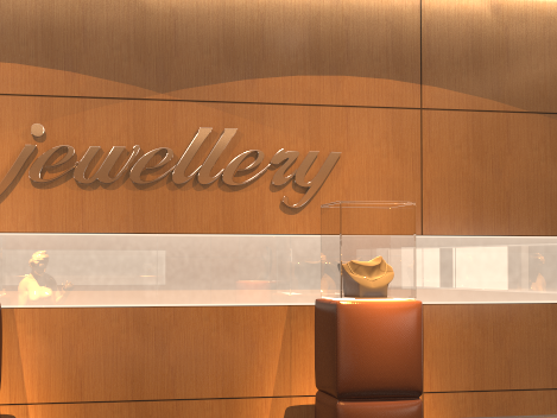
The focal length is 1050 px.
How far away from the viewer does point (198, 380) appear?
5.85 m

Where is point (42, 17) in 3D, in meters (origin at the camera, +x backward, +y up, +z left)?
(-5.78, 1.05, 1.29)

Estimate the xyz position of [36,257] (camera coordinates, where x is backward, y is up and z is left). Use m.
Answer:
(-5.71, -0.26, 1.31)

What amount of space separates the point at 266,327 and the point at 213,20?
176 cm

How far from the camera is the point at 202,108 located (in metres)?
5.94

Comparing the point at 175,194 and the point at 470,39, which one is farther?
the point at 470,39

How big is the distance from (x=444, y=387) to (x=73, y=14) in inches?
118

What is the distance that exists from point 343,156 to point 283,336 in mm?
1095

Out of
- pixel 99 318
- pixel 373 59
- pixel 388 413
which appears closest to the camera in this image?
pixel 388 413

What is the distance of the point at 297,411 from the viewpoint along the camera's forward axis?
234 inches

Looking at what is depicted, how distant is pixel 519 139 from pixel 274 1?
1681mm

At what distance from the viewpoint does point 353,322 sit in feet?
17.1

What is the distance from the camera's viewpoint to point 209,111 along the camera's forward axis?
5.94 meters

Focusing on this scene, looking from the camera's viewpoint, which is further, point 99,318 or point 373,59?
point 373,59

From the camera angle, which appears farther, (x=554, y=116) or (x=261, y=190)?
(x=554, y=116)

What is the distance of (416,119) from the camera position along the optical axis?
619cm

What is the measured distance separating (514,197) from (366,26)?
1352 millimetres

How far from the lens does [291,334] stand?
5.97 m

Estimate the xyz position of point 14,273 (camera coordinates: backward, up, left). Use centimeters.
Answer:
(-568, -35, 142)

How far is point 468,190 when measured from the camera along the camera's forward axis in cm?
624

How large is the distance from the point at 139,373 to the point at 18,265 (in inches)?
34.6

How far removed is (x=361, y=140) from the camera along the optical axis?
6.12 metres

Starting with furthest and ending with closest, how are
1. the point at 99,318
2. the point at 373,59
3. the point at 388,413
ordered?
the point at 373,59 → the point at 99,318 → the point at 388,413
